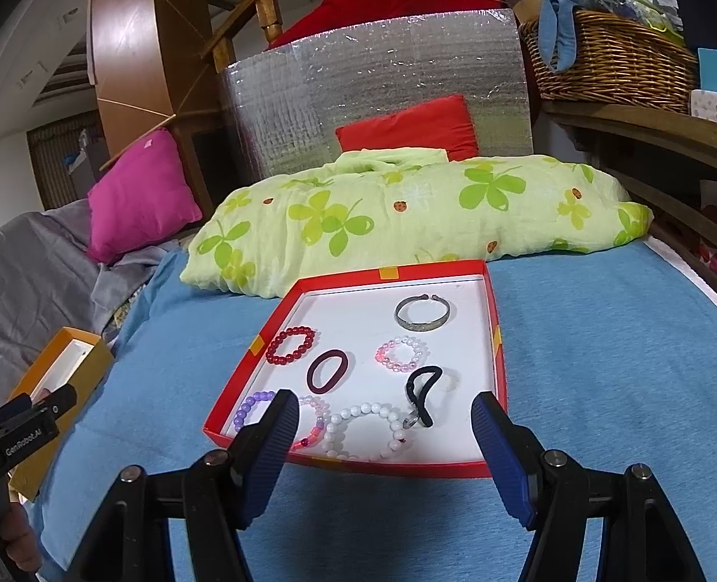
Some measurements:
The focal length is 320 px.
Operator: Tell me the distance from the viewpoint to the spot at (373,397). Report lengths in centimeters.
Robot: 27.5 cm
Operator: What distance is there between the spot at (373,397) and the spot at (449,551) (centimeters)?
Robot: 15.3 cm
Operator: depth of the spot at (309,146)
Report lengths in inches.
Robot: 39.5 in
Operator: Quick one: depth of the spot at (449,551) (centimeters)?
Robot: 14.7 cm
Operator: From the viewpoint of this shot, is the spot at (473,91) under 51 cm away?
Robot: no
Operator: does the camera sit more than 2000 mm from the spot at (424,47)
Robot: no
